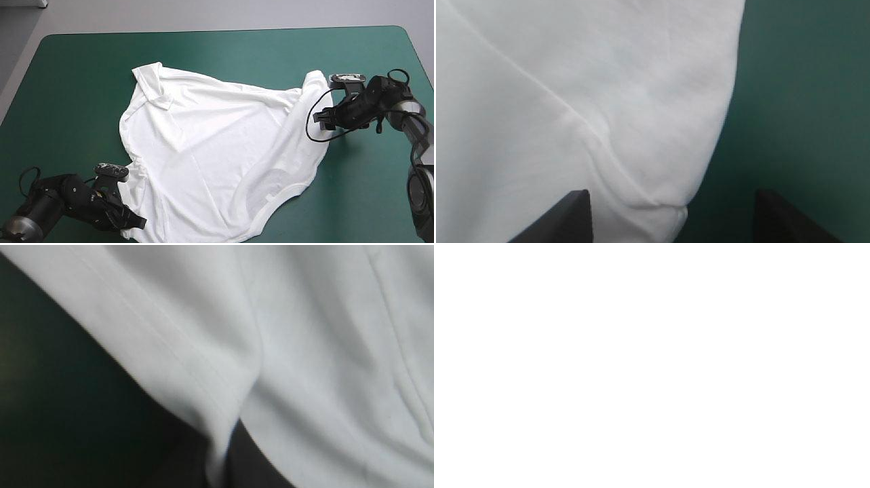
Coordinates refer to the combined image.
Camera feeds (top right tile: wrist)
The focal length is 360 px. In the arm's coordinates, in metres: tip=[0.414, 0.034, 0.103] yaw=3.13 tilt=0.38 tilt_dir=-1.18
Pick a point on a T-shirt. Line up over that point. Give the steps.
T-shirt: at (581, 74)
Spot straight below the gripper: (675, 205)
Gap right in the image: about -0.041 m
Gap up in the image: about 0.051 m
Image right, in the arm's axes = (cos(yaw), sin(yaw)) = (cos(3.13), sin(3.13)) = (-1.000, 0.012)
Image up, in the arm's axes = (-sin(yaw), cos(yaw)) = (-0.012, -1.000)
Move = gap right * image right + gap up * image up = -0.041 * (-1.000, 0.012) + 0.051 * (-0.012, -1.000) = (0.040, -0.051) m
Target = tip + move = (0.414, 0.034) + (0.040, -0.051) = (0.454, -0.017) m
Distance to move = sqrt(0.040^2 + (-0.051)^2) = 0.065 m
Lined up before moving (within 0.02 m)? 0.065 >= 0.02, so no
